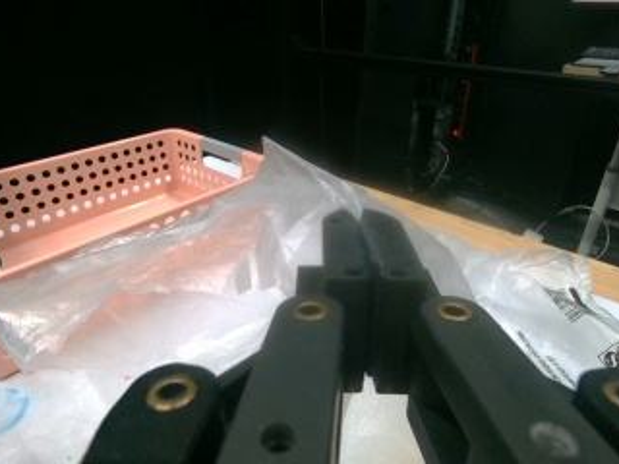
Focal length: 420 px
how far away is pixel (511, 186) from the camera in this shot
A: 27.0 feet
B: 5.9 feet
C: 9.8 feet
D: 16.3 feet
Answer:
B
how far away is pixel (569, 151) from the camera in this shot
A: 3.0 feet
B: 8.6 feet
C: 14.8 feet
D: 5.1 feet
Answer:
D
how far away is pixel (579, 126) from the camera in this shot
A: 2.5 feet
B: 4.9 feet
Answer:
B
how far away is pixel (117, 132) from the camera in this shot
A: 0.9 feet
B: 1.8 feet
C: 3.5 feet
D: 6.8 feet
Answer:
C
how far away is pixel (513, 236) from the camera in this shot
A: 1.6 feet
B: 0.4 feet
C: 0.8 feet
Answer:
A
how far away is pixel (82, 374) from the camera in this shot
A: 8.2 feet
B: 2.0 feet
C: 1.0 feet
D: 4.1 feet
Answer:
C
